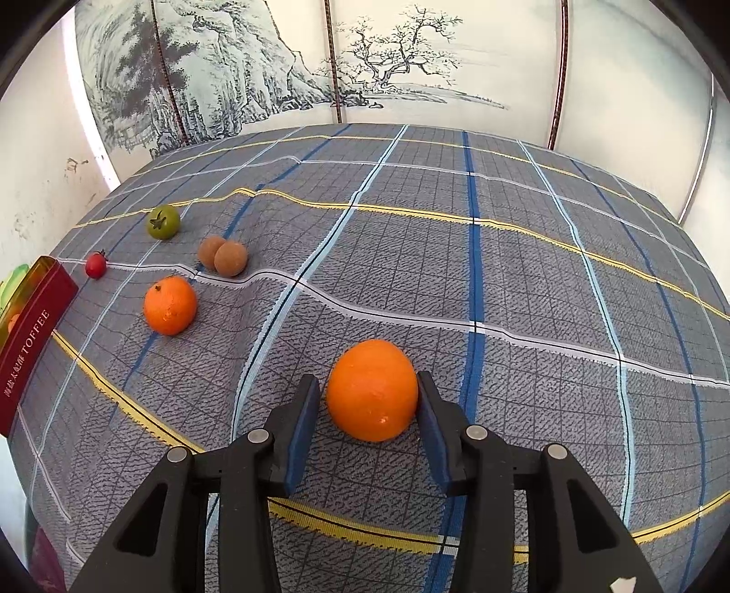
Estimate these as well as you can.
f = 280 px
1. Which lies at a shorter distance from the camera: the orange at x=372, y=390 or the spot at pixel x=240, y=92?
orange at x=372, y=390
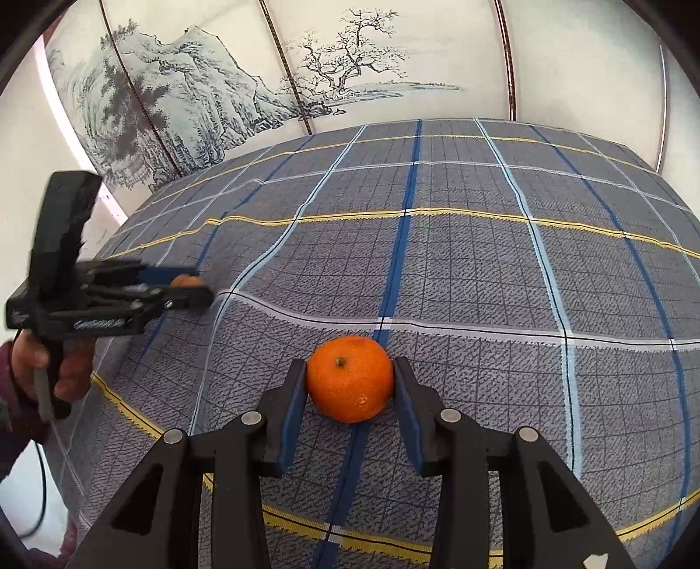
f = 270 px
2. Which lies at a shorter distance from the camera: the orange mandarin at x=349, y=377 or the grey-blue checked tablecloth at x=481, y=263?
orange mandarin
